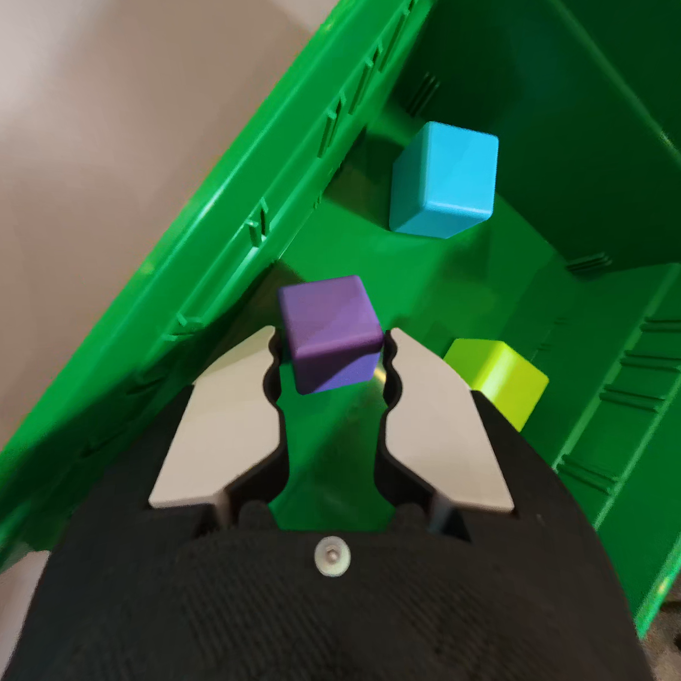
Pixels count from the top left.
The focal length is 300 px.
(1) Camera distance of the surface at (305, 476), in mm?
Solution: Estimated at 184 mm.
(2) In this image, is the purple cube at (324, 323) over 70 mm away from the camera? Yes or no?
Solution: yes
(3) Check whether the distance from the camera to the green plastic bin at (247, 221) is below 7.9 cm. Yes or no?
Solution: no
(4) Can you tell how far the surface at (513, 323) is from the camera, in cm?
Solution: 21.5 cm or so.
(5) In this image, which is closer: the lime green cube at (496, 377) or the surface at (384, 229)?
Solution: The lime green cube at (496, 377) is closer to the camera.
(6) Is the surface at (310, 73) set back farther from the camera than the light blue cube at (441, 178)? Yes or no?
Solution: no
